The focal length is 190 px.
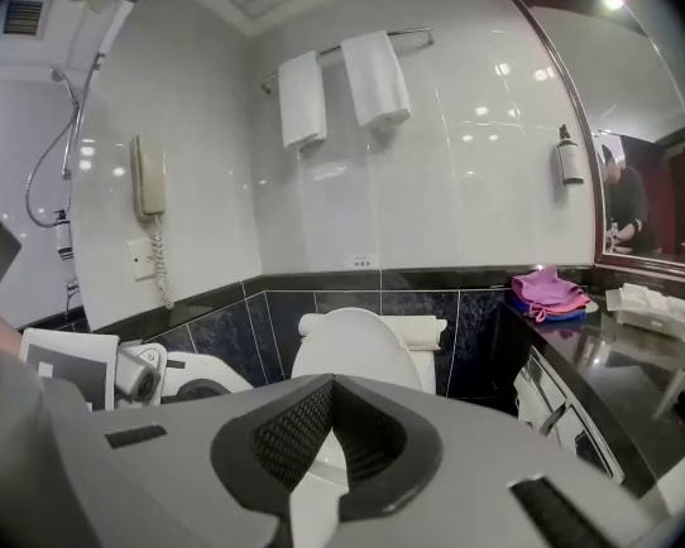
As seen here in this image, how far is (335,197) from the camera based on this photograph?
56.2cm

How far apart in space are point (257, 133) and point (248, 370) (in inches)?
35.47

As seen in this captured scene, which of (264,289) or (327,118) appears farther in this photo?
(264,289)

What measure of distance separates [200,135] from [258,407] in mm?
730

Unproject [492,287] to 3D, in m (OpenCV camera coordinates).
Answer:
(0.419, 0.035, 0.461)

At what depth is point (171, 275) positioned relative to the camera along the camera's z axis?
1.273 ft

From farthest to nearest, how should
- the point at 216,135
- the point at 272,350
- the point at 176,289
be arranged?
the point at 272,350, the point at 216,135, the point at 176,289

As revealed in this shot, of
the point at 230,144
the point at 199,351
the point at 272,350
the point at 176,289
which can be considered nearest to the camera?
the point at 176,289

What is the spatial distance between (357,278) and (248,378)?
53.7 cm

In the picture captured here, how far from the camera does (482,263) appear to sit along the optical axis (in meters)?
0.462

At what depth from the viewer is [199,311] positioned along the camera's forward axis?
0.457 m

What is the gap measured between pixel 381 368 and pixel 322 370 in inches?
5.70

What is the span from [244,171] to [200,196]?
0.747 ft

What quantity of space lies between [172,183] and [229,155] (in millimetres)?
248

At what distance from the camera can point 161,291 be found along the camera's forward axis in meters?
0.340

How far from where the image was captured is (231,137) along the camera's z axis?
54.6 cm

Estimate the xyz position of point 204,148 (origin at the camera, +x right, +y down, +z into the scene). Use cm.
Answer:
(-42.5, -39.6, 45.4)

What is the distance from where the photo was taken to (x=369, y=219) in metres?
0.543

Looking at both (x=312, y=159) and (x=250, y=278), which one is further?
(x=250, y=278)

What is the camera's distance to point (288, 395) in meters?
0.078

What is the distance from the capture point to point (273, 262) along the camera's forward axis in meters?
0.688

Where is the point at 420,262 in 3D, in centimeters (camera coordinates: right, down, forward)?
(21.9, -3.4, 52.0)

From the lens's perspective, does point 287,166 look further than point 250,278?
No
